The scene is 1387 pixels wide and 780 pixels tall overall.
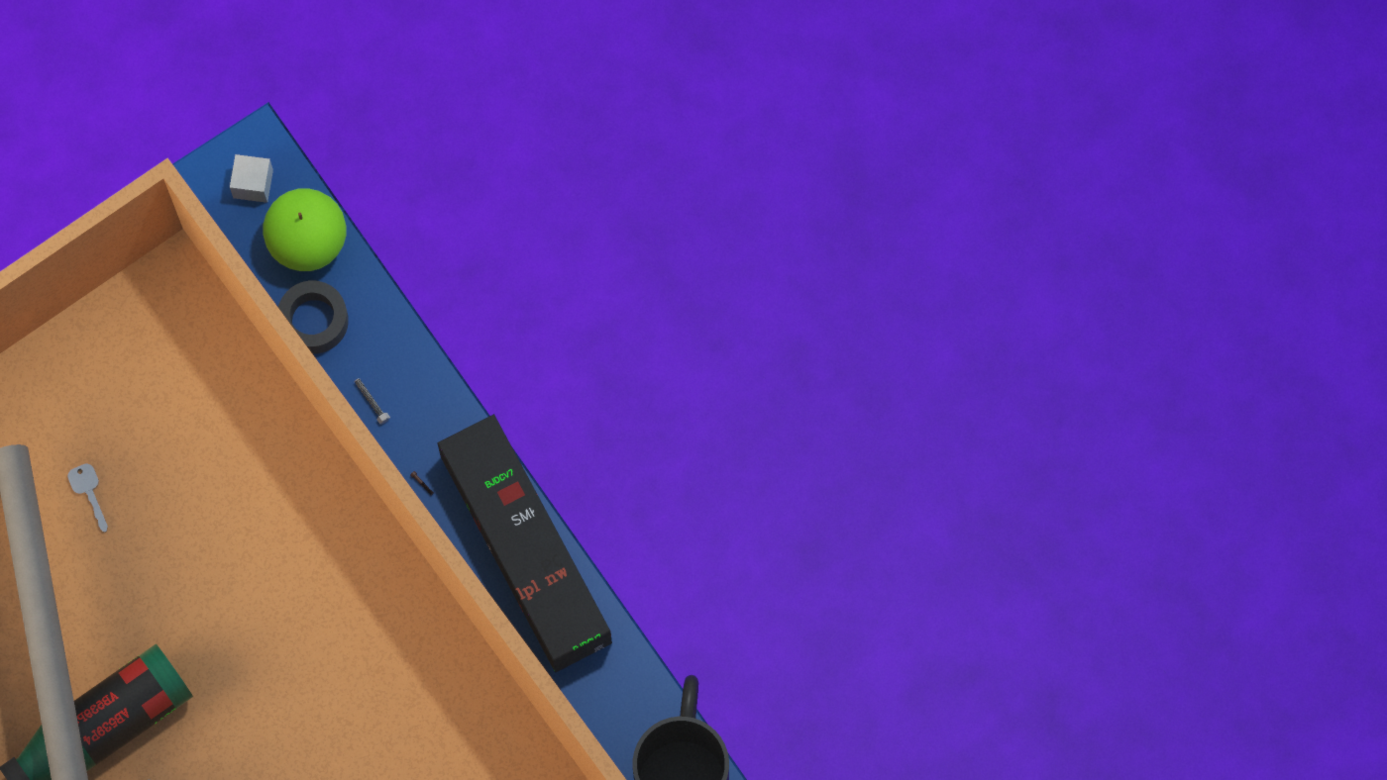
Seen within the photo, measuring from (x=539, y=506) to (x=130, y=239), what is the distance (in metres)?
0.358

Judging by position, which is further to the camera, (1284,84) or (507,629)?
(1284,84)

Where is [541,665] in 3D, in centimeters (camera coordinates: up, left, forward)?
(-19.0, 10.5, 305.3)

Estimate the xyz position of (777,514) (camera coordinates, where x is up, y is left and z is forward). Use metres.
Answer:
(-0.114, -0.077, 4.061)

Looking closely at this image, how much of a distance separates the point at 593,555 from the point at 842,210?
0.403m

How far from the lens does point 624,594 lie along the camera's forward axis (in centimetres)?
404.2

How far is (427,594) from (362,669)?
72 millimetres

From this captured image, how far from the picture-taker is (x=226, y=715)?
10.382 feet

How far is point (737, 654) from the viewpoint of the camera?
4.026m

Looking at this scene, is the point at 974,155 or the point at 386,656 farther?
the point at 974,155

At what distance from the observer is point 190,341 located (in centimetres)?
324.0

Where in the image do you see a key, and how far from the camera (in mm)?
[87, 487], 3207 mm

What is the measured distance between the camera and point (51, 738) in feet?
10.143

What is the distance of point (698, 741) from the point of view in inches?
123.74

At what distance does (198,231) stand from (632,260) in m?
1.007

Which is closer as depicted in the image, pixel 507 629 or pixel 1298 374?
pixel 507 629

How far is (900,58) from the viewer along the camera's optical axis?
164.59 inches

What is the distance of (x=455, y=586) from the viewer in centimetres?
312.7
